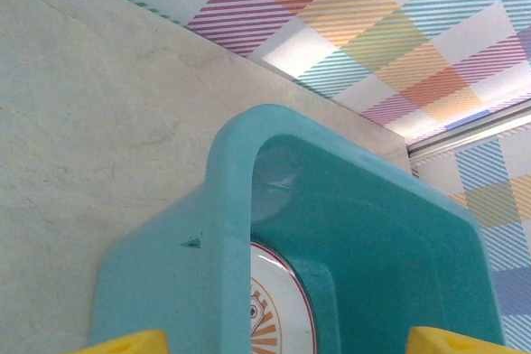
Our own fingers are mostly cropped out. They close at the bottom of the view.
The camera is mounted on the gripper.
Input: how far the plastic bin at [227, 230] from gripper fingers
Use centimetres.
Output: 4.6
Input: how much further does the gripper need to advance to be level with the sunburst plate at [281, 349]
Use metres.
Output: 0.164
